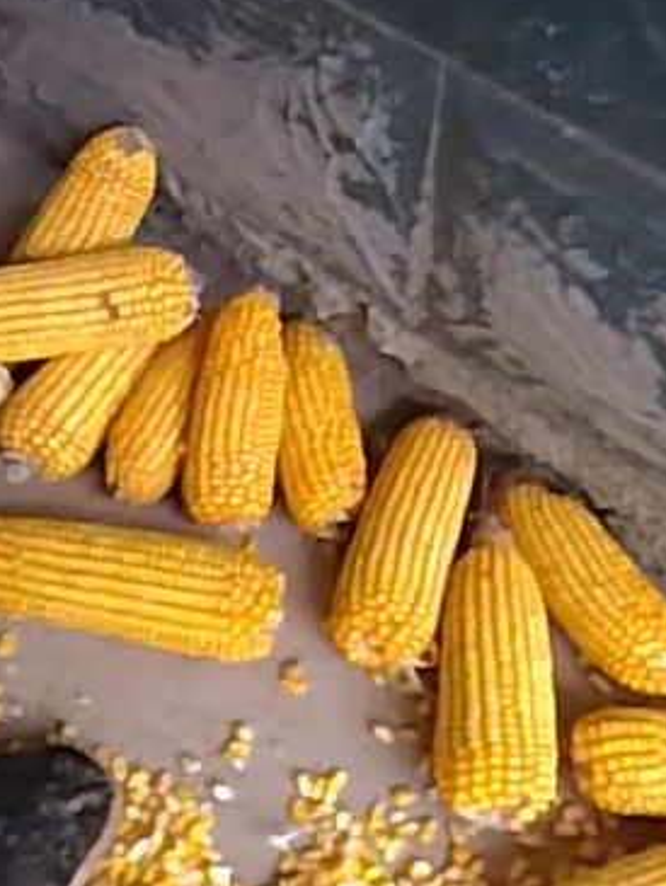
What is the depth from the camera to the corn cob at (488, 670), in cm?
76.8
